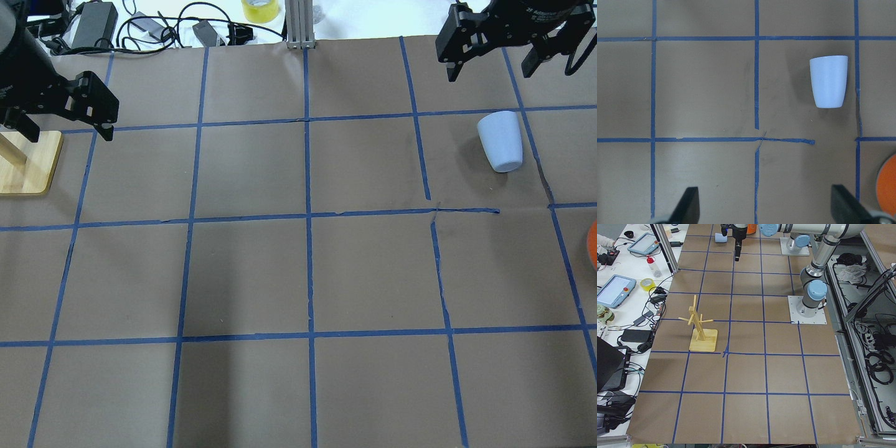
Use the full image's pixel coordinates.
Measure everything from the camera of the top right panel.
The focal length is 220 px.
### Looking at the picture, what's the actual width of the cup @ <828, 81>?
2.9 in

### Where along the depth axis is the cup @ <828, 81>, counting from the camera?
17.7 in

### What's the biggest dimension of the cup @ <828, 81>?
4.3 in

